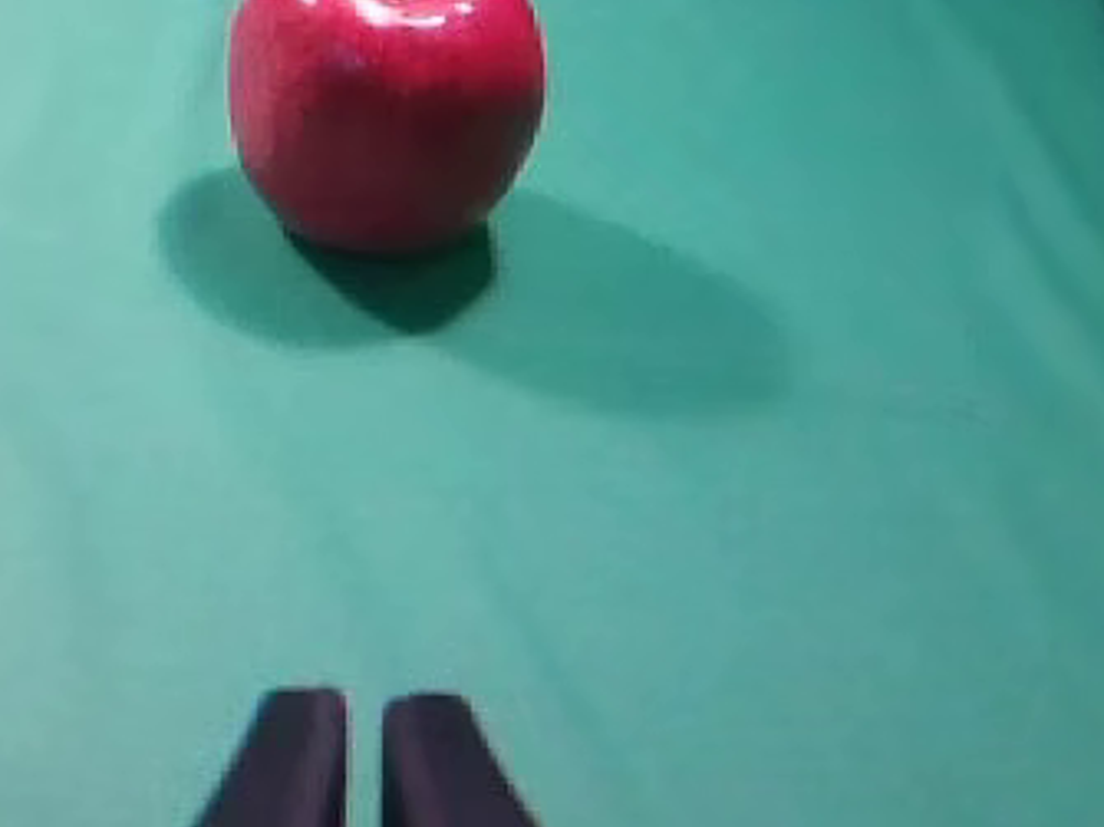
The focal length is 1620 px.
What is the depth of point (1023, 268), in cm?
44.4
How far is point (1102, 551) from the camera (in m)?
0.354
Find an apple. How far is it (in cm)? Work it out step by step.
Pixel: (390, 57)
Endpoints: (229, 88), (542, 88)
Size in pixels = 542 - 229 = 313 px
Actual size ≈ 7.7 cm
Depth = focal length × actual size / size in pixels = 1620 × 7.7 / 313 = 39.9 cm
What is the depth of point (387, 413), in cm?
36.5
